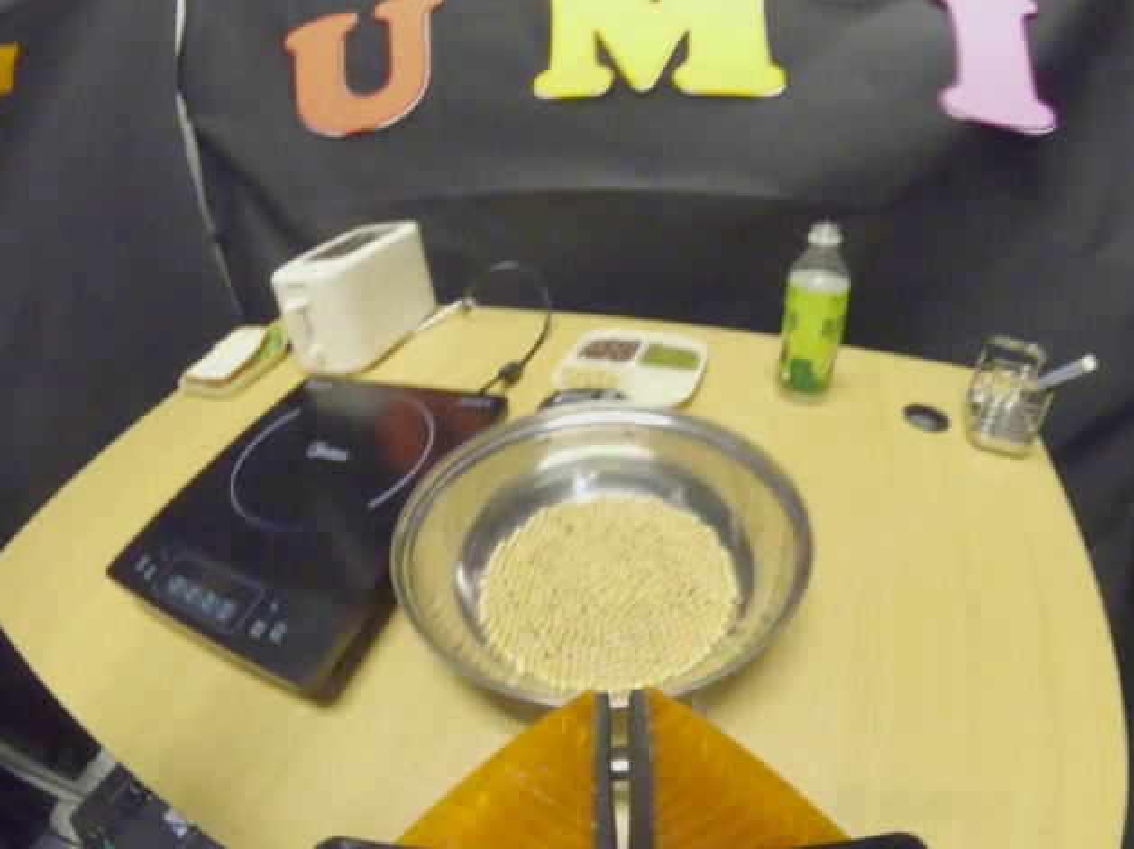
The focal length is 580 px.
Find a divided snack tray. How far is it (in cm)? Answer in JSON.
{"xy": [633, 366], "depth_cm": 64.9}
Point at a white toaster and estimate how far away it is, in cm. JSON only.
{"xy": [354, 296], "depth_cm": 62.3}
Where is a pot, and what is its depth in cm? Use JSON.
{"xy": [601, 548], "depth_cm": 42.9}
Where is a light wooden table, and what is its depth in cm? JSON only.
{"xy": [947, 660], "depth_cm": 33.9}
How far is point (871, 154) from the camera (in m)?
0.607
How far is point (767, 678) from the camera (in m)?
0.346
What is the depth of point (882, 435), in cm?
55.4
